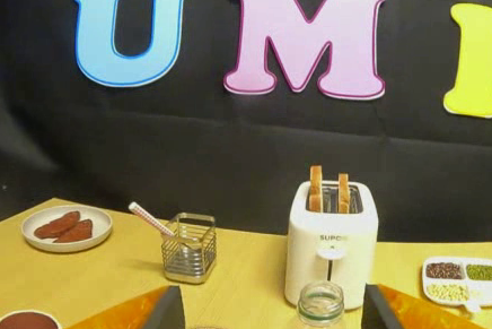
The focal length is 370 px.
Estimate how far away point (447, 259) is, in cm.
59.1
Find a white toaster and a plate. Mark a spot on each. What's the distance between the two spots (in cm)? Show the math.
White toaster: pixel (331, 237), depth ≈ 45.5 cm
Plate: pixel (45, 215), depth ≈ 68.2 cm
Difference in the image plane ≈ 57.9 cm
Depth difference = 68.2 − 45.5 = 22.7 cm
Total distance = √(difference in the image plane² + depth difference²) = √(57.9² + 22.7²) = 62.2 cm
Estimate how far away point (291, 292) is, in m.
0.494
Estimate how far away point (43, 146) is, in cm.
86.5
